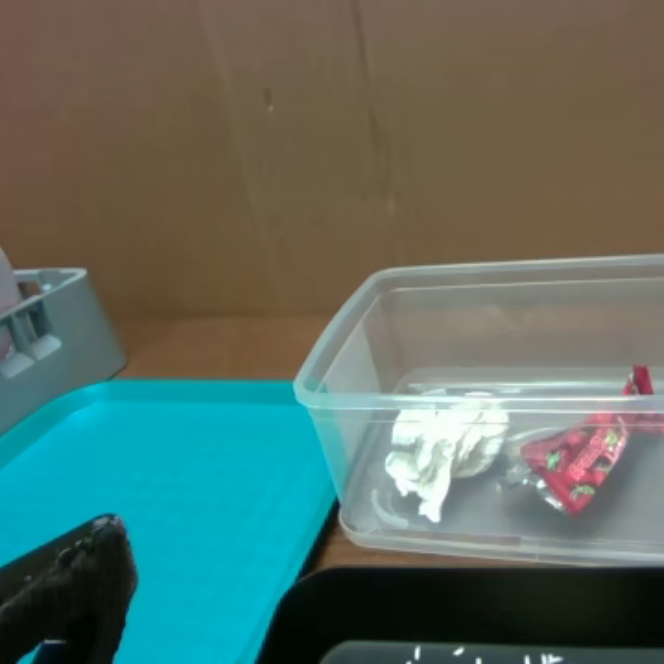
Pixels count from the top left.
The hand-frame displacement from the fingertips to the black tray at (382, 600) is 1.6 cm to the left, 16.0 cm down and 13.0 cm forward.
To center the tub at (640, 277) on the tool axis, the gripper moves 15.6 cm to the right and 7.0 cm down.
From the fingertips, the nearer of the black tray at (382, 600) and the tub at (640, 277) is the black tray.
